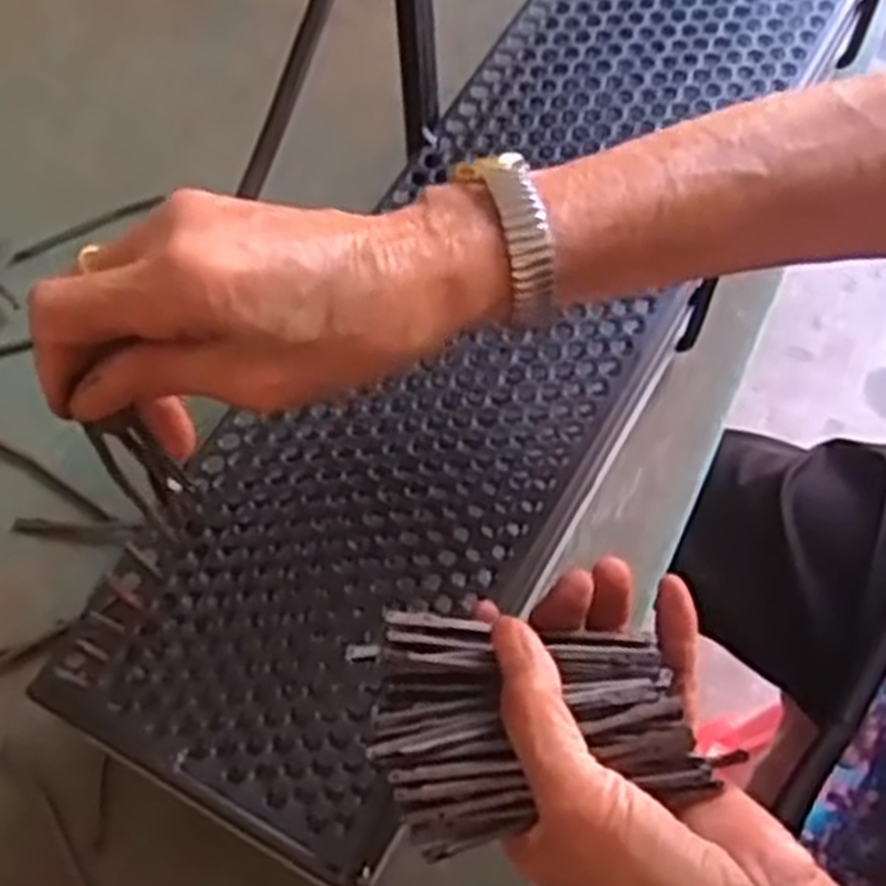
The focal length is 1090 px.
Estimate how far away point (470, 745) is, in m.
0.348
